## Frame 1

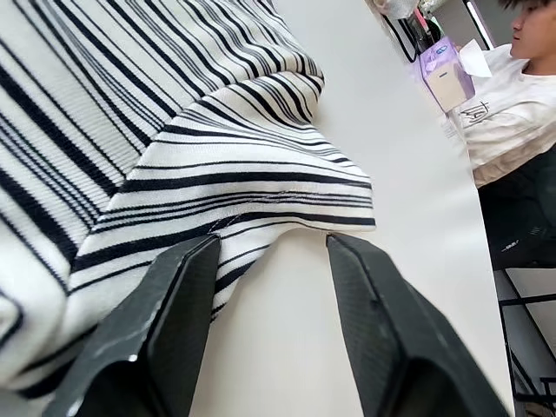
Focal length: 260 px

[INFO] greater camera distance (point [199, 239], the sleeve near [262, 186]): sleeve near [262, 186]
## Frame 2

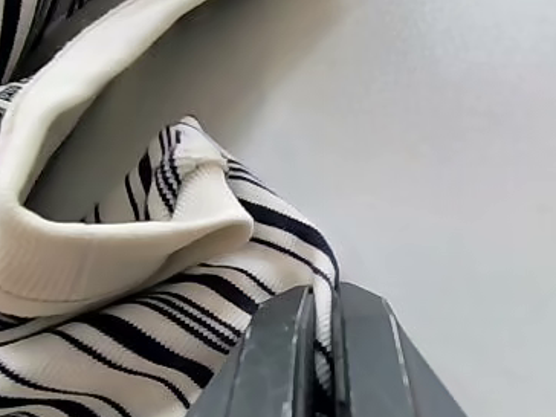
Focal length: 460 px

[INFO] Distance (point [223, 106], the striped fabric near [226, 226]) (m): 0.052
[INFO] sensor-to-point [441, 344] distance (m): 0.091
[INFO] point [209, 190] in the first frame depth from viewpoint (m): 0.100
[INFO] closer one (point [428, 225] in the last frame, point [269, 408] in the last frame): point [269, 408] in the last frame
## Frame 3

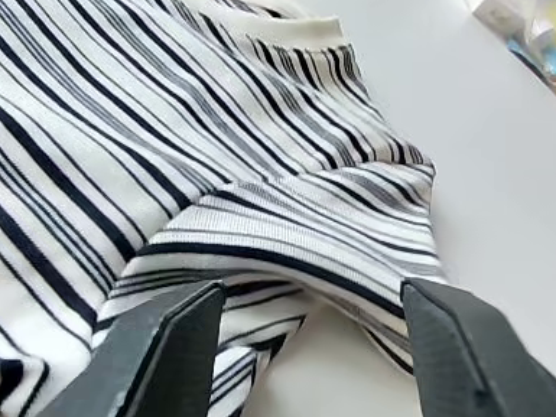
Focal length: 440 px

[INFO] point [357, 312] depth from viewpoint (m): 0.145
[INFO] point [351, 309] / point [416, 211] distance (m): 0.073
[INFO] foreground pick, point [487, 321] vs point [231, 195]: point [487, 321]
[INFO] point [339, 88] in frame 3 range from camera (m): 0.243
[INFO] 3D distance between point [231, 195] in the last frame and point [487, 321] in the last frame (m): 0.097
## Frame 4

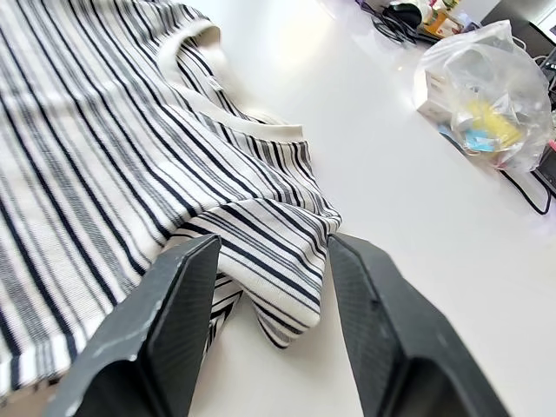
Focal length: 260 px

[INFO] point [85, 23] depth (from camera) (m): 0.212
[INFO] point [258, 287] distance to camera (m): 0.135
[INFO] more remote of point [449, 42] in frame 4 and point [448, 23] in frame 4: point [448, 23] in frame 4
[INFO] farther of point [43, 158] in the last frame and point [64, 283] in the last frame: point [43, 158] in the last frame
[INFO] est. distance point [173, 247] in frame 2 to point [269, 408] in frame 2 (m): 0.045
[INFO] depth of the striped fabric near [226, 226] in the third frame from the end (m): 0.099
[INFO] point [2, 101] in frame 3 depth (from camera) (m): 0.144
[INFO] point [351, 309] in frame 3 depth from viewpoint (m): 0.144
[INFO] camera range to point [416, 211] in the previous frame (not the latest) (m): 0.197
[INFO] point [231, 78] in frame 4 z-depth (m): 0.252
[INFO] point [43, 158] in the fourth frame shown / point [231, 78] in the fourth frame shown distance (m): 0.172
